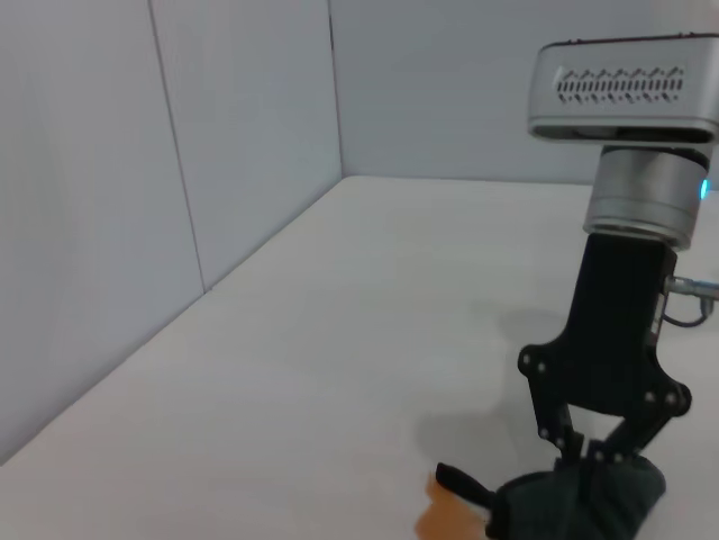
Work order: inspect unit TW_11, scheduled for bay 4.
Tell me the distance from the camera to the surface at [474, 146]. Answer in centimeters. Reply in plain English. I'd estimate 94.7 cm.
Camera-wise, the spot near [584, 500] or the grey wall near [170, 169], which is closer? Reply in plain English. The spot near [584, 500], by the look of it.
distance the spot near [584, 500] and the grey wall near [170, 169]
Answer in centimeters. Reply in plain English. Around 45.4 cm, point to point.
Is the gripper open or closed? The gripper looks closed or nearly closed, with its fingertips brought together.
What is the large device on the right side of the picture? A robot arm's gripper
What's the range from the camera to the surface at [239, 461], in centimeters? Reply in plain English. It's 47.7 cm away.
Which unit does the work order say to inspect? The work order says to inspect unit TW_11.
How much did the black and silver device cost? Can't tell from the photo
